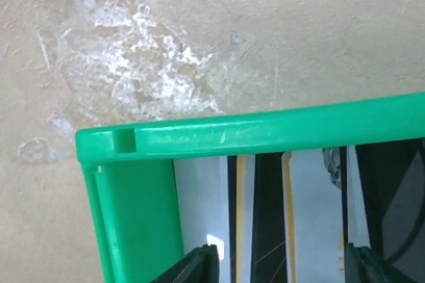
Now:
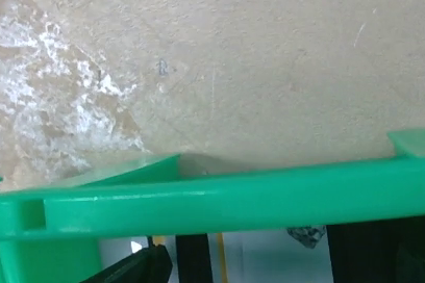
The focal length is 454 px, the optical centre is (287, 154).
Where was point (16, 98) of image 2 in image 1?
[114, 69]
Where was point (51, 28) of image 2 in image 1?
[143, 9]
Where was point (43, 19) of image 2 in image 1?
[136, 1]
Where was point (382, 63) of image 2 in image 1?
out of view
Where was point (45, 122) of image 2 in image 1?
[137, 89]
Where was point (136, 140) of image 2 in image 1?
[212, 103]
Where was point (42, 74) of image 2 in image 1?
[135, 48]
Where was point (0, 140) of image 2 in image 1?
[101, 106]
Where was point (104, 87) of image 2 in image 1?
[185, 58]
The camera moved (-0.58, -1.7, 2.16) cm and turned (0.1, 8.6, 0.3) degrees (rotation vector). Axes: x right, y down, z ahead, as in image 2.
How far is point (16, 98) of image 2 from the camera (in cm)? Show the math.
Match in image 1: (114, 69)
Lens distortion: small
Without the rotation = (114, 69) rotated by (-0.1, -8.6, -0.3) degrees = (30, 65)
Shift in y = 65 − 98 = -33 px
Pixels from centre = 65 − 154 = -89 px
Depth = (focal length × move down − pixels from centre × move ahead) / shift = (454 × (-1.7) − (-89) × 2.16) / (-33) = (-771.8 − (-192.24)) / (-33) = -579.56 / (-33) = 17.6 cm
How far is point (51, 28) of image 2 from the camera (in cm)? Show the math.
Match in image 1: (143, 9)
Lens distortion: small
Without the rotation = (143, 9) rotated by (-0.1, -8.6, -0.3) degrees = (63, 2)
Shift in y = 2 − 28 = -26 px
Pixels from centre = 2 − 154 = -152 px
Depth = (focal length × move down − pixels from centre × move ahead) / shift = (454 × (-1.7) − (-152) × 2.16) / (-26) = (-771.8 − (-328.32)) / (-26) = -443.48 / (-26) = 17.1 cm
